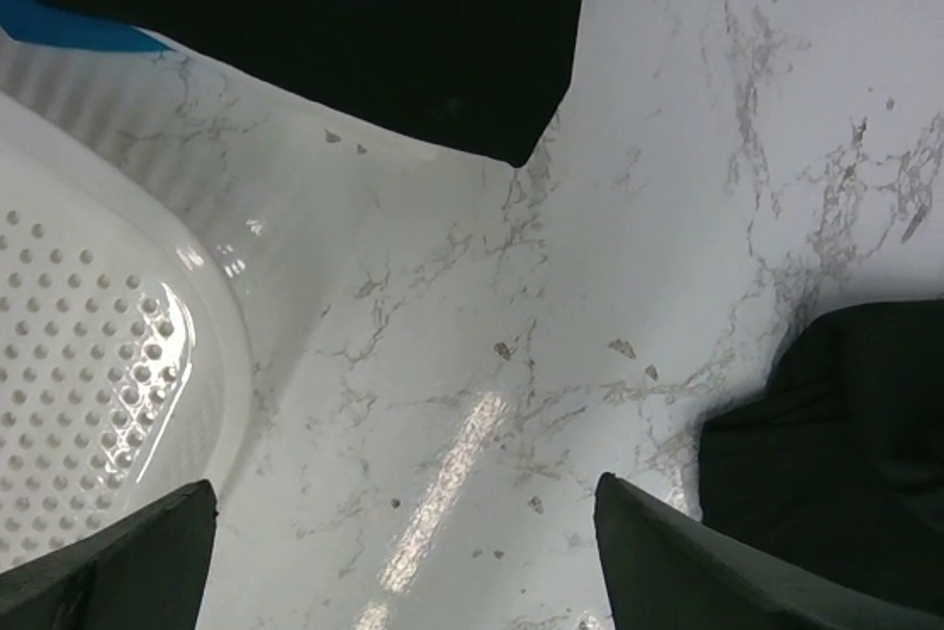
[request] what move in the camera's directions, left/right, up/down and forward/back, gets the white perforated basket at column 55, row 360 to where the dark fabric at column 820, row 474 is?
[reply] right: 36.3 centimeters, down: 5.4 centimeters, forward: 3.3 centimeters
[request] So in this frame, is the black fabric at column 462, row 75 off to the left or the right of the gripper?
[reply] right
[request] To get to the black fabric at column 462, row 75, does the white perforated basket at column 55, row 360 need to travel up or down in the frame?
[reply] up
